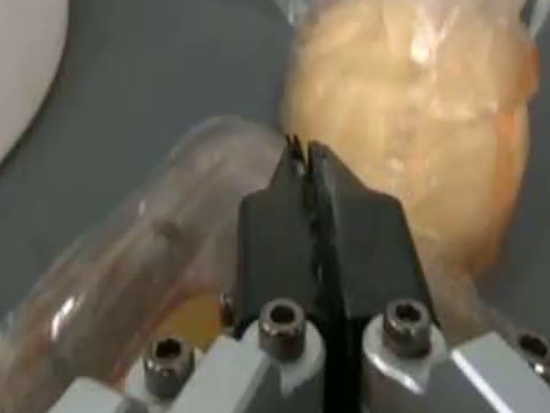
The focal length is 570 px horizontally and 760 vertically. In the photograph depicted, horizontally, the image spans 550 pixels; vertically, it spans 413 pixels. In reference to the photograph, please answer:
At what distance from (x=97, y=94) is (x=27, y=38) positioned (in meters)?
0.04

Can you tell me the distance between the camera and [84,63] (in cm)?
22.1

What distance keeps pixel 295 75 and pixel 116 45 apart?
0.283 feet

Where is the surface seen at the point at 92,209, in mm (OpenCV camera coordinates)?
(-61, 1, 188)

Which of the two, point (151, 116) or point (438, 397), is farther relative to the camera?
point (151, 116)

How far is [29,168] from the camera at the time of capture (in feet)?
0.64

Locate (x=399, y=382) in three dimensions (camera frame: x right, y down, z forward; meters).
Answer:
(0.019, 0.021, 0.090)

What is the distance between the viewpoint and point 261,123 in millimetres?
207

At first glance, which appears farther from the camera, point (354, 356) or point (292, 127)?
point (292, 127)

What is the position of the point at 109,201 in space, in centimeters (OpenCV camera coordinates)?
(-5.6, -0.1, 19.0)

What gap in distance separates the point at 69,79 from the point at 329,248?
14.4 centimetres

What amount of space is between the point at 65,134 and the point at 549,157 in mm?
180

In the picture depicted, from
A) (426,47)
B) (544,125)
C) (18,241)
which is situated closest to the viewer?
(426,47)

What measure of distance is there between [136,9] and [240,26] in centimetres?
4.5

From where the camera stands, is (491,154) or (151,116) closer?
(491,154)

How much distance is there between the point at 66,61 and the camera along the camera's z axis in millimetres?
221

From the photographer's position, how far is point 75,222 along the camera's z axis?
0.605ft

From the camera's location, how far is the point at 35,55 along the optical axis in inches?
7.43

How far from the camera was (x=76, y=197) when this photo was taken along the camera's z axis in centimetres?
19.0

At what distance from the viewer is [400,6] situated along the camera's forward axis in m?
0.16

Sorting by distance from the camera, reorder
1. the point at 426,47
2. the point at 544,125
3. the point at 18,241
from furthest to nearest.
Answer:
the point at 544,125 > the point at 18,241 > the point at 426,47

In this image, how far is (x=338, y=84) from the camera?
165 mm

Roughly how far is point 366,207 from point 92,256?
0.300ft
